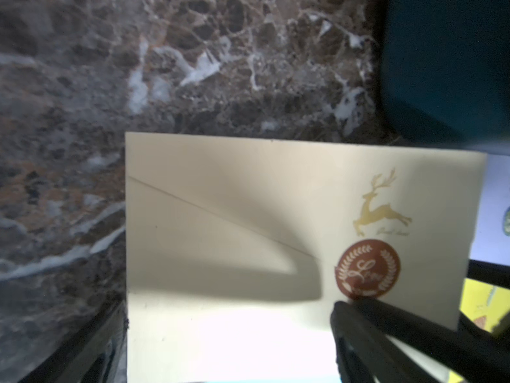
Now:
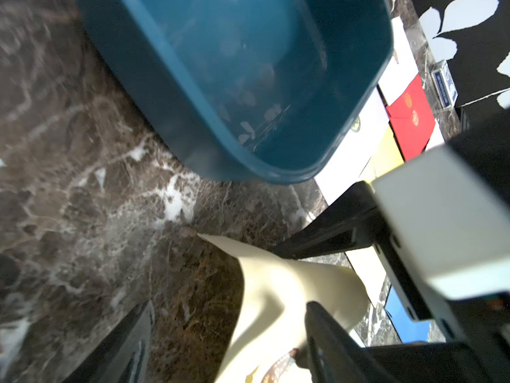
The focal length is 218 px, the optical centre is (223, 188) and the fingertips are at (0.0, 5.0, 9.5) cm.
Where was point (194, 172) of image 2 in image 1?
[375, 103]
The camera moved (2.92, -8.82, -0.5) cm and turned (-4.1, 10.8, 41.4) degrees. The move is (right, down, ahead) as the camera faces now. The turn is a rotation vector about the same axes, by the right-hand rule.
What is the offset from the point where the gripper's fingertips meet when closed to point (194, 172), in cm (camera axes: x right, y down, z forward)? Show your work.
Match in image 1: (375, 103)
Lens distortion: small
With the camera's turn undone = (375, 103) rotated by (4.1, -10.8, -41.4) degrees = (236, 29)
Parallax in y = 29 - 172 = -143 px
Pixels from centre = 29 - 188 = -159 px
Depth = (focal length · move down - pixels from centre · move ahead) / parallax = (218 · (-8.82) - (-159) · (-0.5)) / (-143) = (-1922.76 - 79.5) / (-143) = -2002.26 / (-143) = 14.0 cm
Right of the camera = (x - centre x) · depth / focal length = (194 - 223) · 14.0 / 218 = -1.9 cm
Down from the camera = (y - centre y) · depth / focal length = (172 - 188) · 14.0 / 218 = -1.0 cm
From the fingertips = (right, down, depth) - fingertips = (-1.9, -1.0, 14.0) - (0.0, 5.0, 9.5) = (-1.9, -6.0, 4.5) cm
Between the fingers? no
